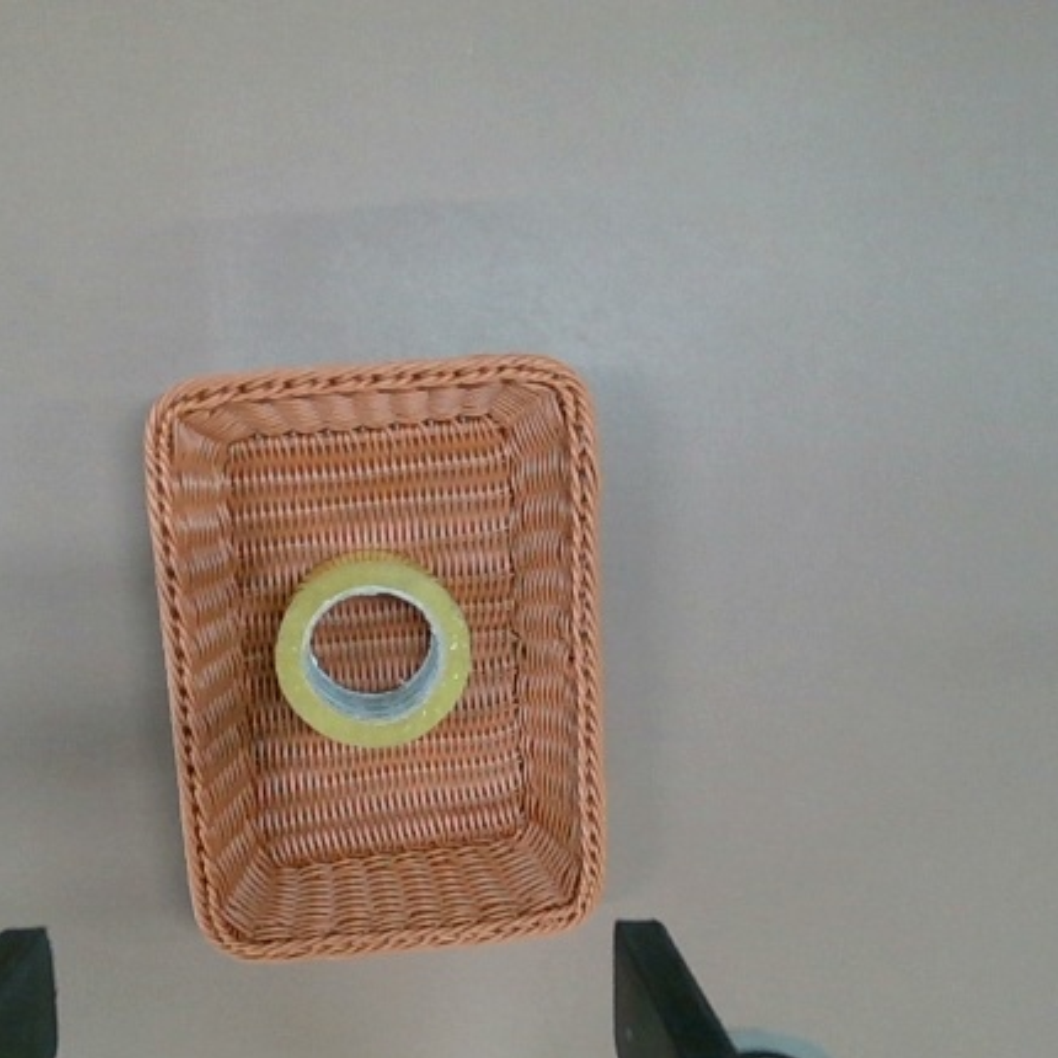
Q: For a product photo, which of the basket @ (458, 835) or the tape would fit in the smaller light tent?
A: the tape
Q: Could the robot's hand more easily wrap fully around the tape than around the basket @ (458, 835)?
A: yes
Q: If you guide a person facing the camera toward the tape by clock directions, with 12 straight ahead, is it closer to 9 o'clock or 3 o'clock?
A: 3 o'clock
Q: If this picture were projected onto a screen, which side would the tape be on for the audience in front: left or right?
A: left
